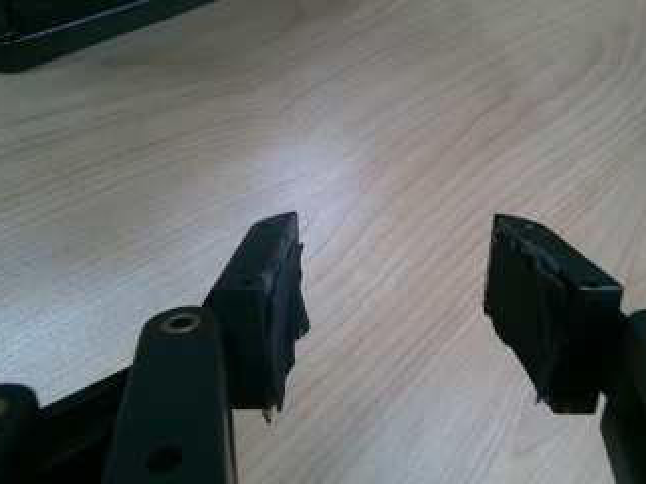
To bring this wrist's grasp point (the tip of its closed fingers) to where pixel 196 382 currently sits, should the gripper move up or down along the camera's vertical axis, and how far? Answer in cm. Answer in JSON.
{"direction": "down", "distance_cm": 1.7}

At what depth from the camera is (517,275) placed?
0.274 ft

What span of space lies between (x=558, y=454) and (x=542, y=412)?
1.8cm

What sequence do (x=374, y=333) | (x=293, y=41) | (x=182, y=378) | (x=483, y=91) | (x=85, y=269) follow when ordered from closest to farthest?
1. (x=182, y=378)
2. (x=85, y=269)
3. (x=374, y=333)
4. (x=293, y=41)
5. (x=483, y=91)

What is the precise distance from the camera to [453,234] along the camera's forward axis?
20.6 centimetres

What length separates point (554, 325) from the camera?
7.1 centimetres

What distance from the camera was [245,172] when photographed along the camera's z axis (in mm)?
180

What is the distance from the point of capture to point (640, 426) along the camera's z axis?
5.9cm

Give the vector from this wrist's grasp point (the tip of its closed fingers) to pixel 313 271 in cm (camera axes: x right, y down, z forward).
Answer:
(-2.1, 1.0, 6.5)

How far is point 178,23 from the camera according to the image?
0.637 ft

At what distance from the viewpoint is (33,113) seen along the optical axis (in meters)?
0.160

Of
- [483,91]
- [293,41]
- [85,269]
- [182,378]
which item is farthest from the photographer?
[483,91]

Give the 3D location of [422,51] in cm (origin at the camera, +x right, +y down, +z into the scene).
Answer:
(5.7, -10.7, 24.3)

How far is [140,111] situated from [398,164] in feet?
0.372

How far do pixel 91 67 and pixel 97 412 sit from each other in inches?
5.92

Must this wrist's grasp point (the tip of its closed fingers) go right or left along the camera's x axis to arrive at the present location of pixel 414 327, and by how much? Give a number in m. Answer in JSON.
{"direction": "right", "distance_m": 0.022}

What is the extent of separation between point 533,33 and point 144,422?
332mm

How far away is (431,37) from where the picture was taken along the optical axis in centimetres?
25.0

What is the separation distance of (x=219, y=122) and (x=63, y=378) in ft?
0.356

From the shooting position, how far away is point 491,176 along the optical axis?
0.228 m

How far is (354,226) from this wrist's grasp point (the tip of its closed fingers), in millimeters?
78

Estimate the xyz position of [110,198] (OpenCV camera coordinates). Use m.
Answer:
(-0.075, -0.015, 0.159)

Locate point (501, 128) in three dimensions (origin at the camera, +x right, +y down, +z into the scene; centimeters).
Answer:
(10.2, -6.5, 24.4)

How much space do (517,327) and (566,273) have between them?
0.063 feet

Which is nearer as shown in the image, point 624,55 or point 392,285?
point 392,285

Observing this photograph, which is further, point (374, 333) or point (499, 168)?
point (499, 168)

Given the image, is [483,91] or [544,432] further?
[483,91]
